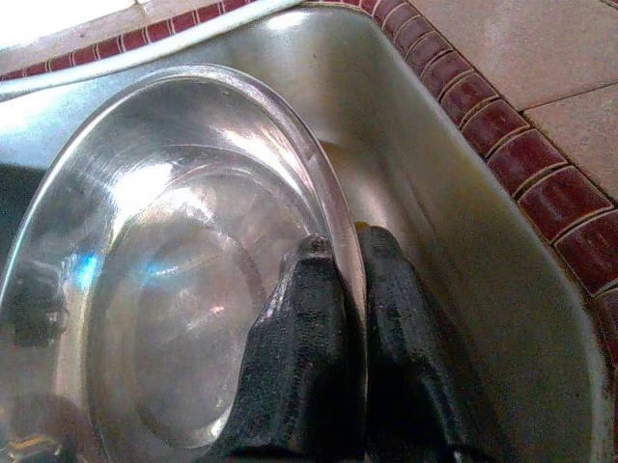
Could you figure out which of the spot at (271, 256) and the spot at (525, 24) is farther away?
spot at (525, 24)
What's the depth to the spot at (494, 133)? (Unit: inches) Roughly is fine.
6
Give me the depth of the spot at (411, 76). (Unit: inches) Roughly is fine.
7
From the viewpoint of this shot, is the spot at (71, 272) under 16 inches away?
yes
